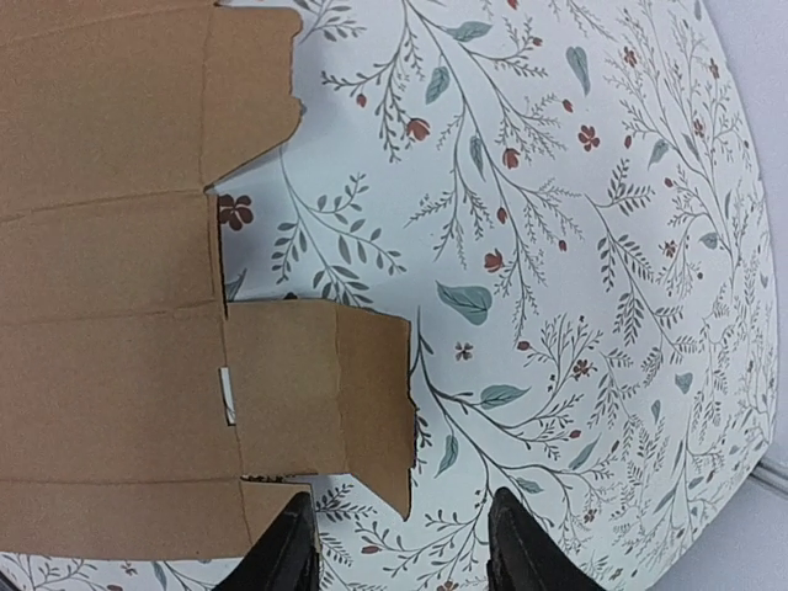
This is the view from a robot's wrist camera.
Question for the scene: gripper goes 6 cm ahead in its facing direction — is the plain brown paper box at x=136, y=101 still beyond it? yes
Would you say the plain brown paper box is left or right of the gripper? left
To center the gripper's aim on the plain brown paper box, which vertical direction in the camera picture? up
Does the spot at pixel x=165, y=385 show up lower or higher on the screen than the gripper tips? higher
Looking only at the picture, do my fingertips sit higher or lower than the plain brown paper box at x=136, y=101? lower
